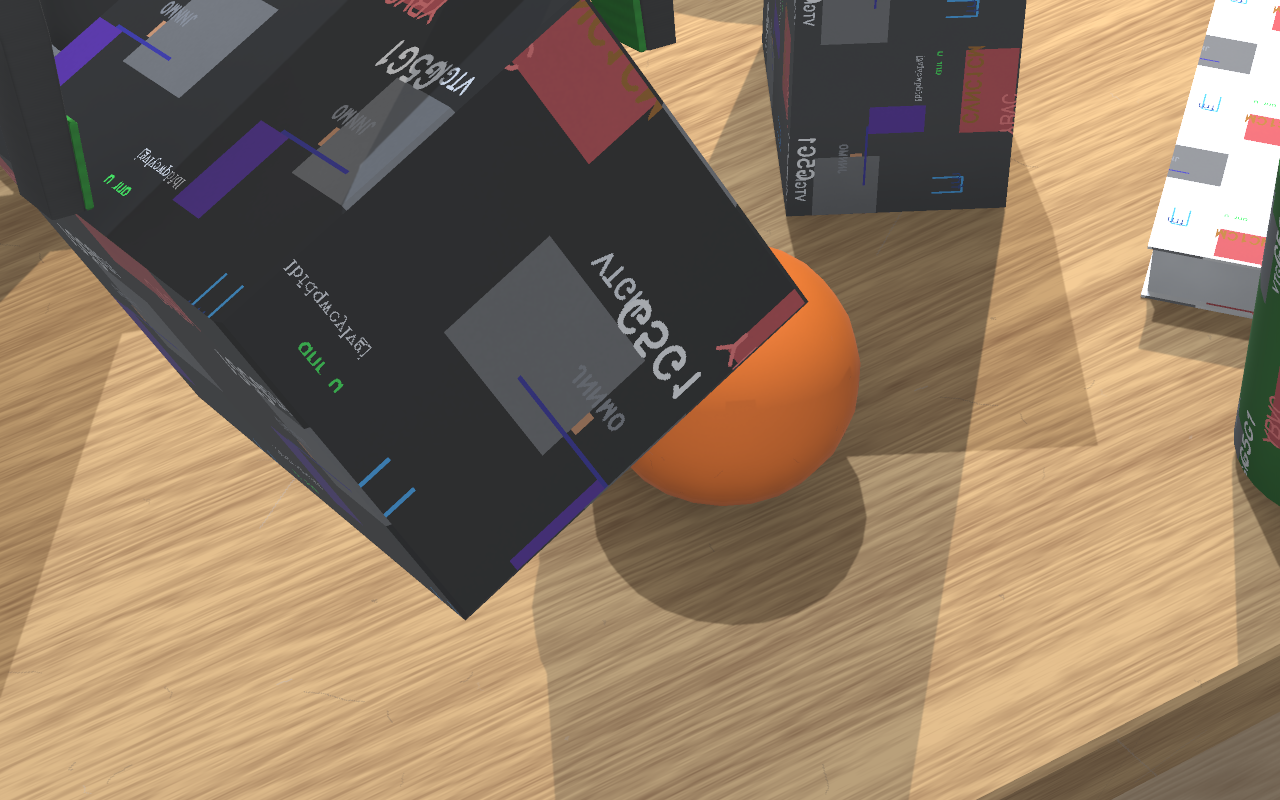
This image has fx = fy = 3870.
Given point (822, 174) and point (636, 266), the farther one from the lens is point (822, 174).
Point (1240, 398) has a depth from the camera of one hundred seven centimetres.
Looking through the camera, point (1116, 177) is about one hundred sixteen centimetres away.
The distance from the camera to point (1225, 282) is one hundred twelve centimetres.
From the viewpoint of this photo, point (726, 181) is one hundred sixteen centimetres away.
